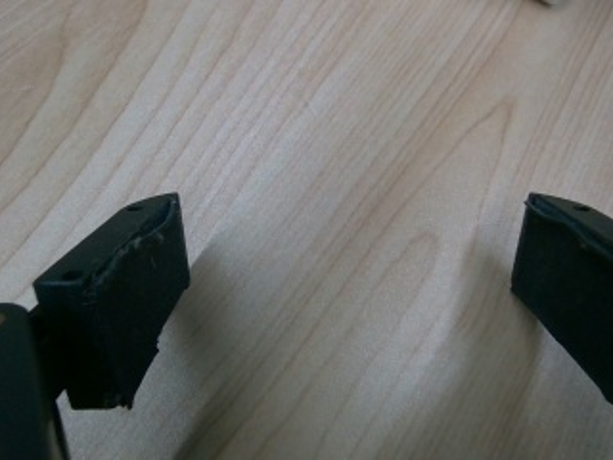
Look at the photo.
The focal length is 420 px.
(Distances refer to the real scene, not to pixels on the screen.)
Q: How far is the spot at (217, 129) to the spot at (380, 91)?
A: approximately 0.049 m
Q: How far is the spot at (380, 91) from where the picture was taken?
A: approximately 0.122 m
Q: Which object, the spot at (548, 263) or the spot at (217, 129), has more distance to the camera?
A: the spot at (217, 129)
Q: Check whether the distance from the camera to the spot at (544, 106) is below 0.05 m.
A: no
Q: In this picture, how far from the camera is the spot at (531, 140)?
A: approximately 0.114 m
